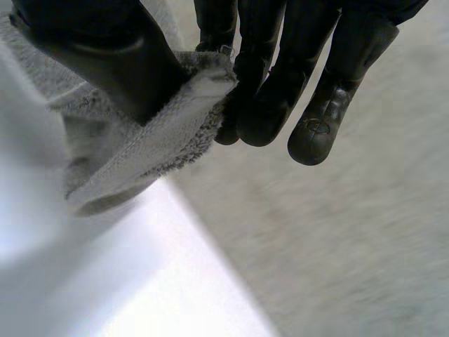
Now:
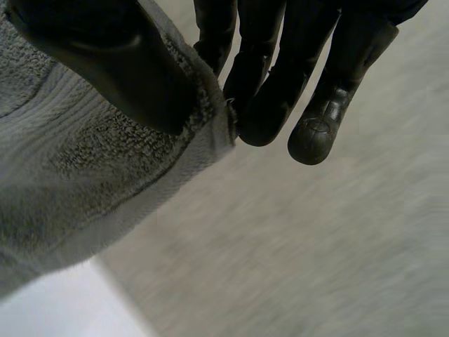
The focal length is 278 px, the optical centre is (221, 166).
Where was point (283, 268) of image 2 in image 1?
[397, 244]
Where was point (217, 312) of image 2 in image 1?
[319, 283]
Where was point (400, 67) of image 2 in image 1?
out of view
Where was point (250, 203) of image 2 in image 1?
[362, 171]
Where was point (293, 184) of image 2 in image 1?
[416, 152]
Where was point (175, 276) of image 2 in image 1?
[276, 243]
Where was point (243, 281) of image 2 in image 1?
[348, 254]
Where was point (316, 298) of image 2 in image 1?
[437, 281]
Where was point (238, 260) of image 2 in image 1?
[344, 232]
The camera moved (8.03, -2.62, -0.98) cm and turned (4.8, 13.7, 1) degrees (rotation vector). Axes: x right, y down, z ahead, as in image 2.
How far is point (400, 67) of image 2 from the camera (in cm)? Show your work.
Match in image 1: out of view, so can't triangulate
Depth ≈ 60.3 cm
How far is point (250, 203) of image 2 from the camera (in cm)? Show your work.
Match in image 1: (362, 171)
Lens distortion: small
With the camera's turn undone = (362, 171) rotated by (-4.8, -13.7, -1) degrees = (287, 191)
Shift in x = 287 − 250 = 37 px
Pixels from centre = 287 − 221 = 66 px
Depth = (focal length × move right − pixels from centre × move ahead) / shift = (278 × 8.03 − 66 × (-0.98)) / 37 = (2232.34 − (-64.68)) / 37 = 2297.02 / 37 = 62.1 cm
